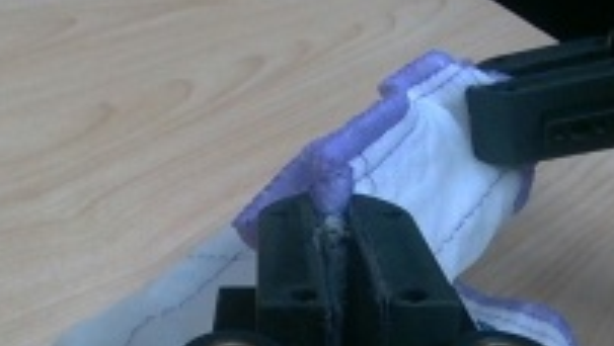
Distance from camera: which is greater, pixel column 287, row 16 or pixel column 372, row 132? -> Pixel column 287, row 16 is further away.
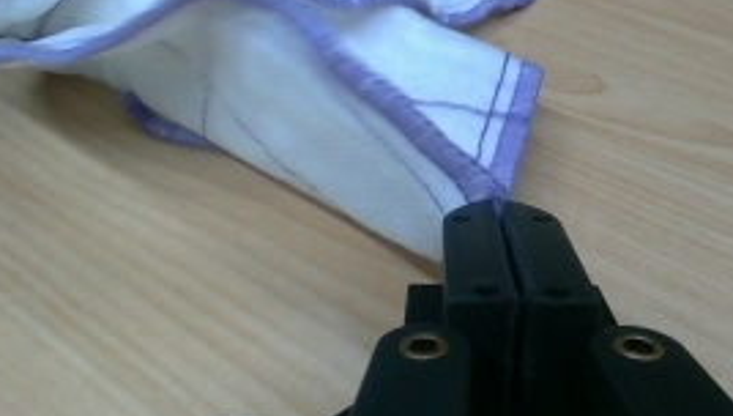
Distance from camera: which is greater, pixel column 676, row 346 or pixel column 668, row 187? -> Pixel column 668, row 187 is further away.
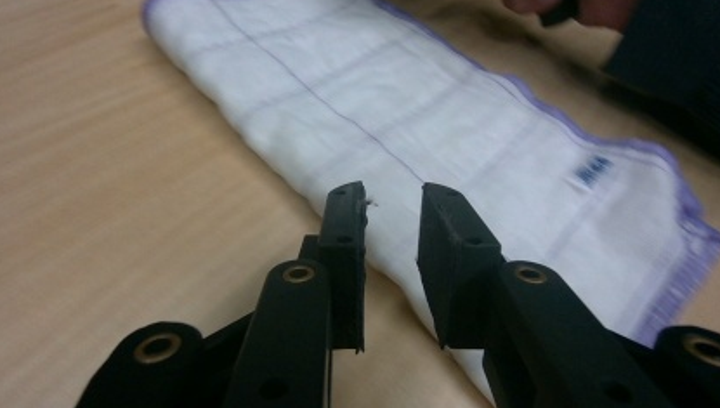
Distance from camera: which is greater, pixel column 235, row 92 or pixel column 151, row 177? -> Pixel column 235, row 92 is further away.
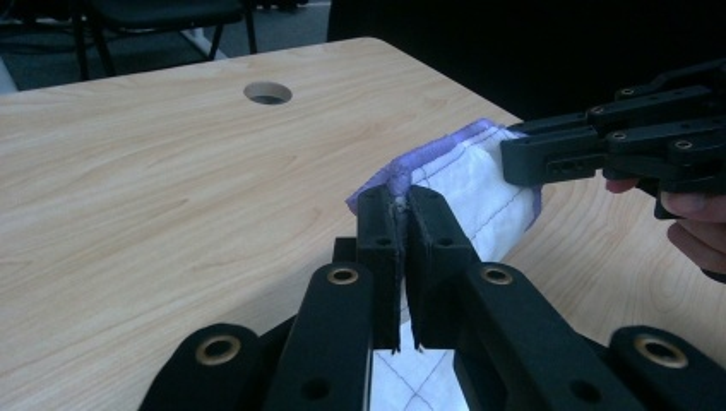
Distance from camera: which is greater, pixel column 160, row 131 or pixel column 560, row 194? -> Pixel column 560, row 194 is further away.
